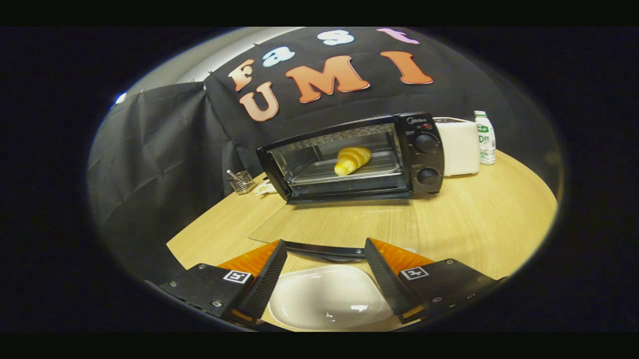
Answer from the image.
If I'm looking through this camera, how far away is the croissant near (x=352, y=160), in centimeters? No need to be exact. 33 cm
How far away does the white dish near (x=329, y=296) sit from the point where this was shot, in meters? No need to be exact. 0.15 m
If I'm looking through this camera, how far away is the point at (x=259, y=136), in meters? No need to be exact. 0.95 m
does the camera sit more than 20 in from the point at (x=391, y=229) no
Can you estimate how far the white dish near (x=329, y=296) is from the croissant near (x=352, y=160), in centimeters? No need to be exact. 28 cm
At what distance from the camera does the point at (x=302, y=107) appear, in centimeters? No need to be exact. 75 cm
